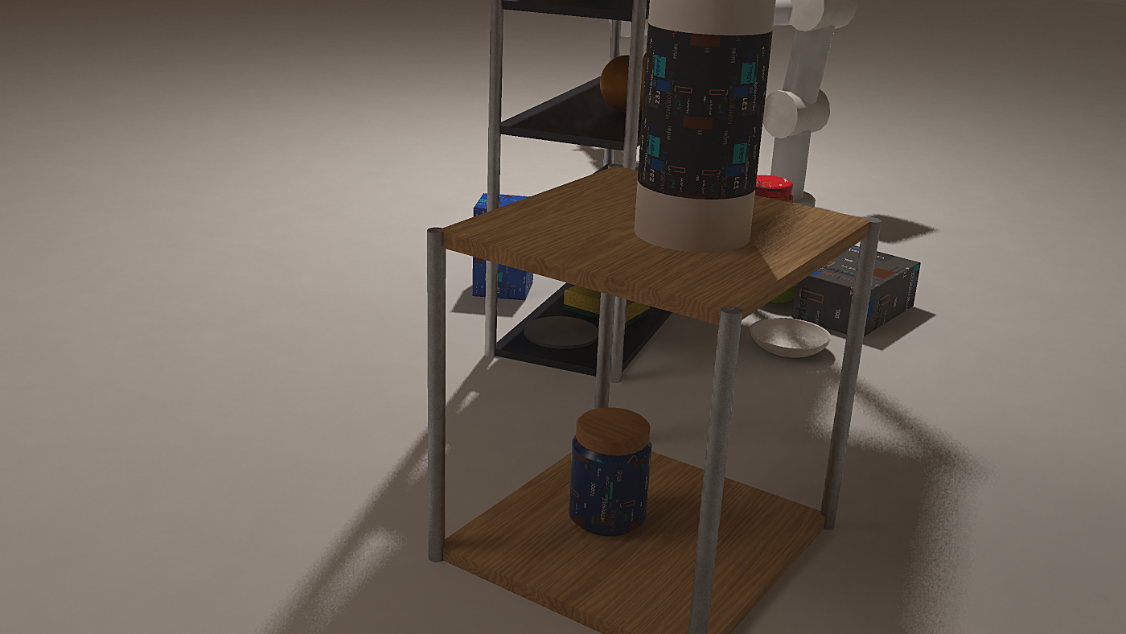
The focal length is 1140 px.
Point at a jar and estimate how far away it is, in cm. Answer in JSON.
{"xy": [610, 471], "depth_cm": 94.8}
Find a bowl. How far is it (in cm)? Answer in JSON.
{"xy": [790, 336], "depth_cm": 142.2}
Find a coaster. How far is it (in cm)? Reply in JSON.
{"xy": [560, 332], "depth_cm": 138.3}
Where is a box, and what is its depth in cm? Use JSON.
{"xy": [836, 290], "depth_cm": 144.2}
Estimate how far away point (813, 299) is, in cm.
146.7
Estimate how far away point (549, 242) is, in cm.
83.5
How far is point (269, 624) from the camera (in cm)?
87.0
